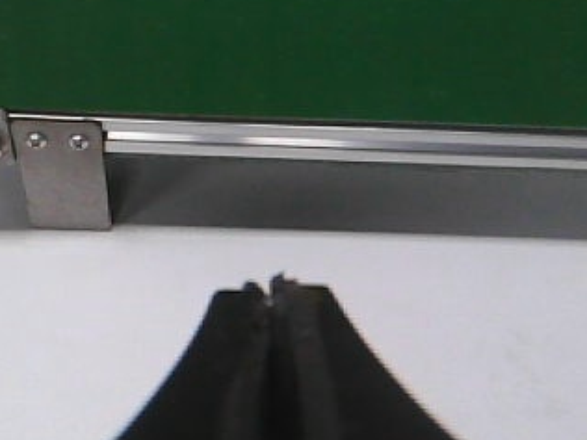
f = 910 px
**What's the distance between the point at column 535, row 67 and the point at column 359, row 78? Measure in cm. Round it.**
approximately 7 centimeters

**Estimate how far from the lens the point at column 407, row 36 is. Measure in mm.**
approximately 376 millimeters

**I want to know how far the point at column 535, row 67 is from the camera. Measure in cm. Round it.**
approximately 37 centimeters

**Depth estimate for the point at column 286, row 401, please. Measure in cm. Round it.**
approximately 11 centimeters

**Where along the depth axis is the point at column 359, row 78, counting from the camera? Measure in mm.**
approximately 359 millimeters

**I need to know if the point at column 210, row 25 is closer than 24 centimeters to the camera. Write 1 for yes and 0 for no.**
0

